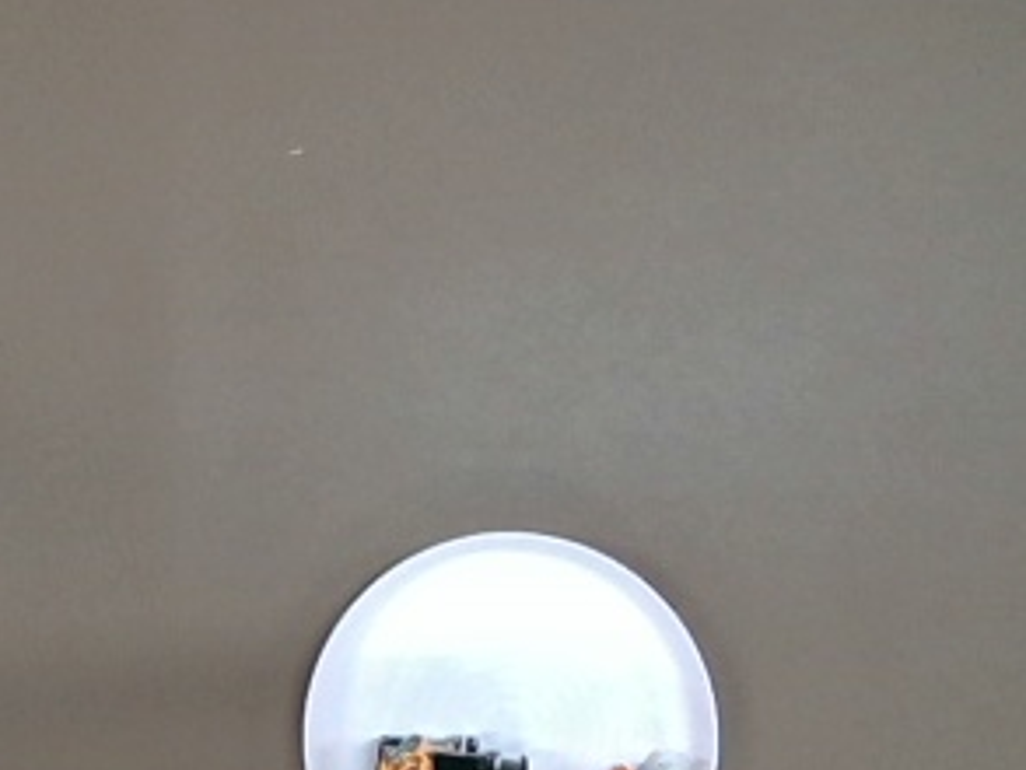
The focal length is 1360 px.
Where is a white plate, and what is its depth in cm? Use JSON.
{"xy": [516, 638], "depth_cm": 62.0}
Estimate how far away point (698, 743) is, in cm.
60.8
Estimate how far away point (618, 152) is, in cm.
62.8
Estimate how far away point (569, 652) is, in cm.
61.8
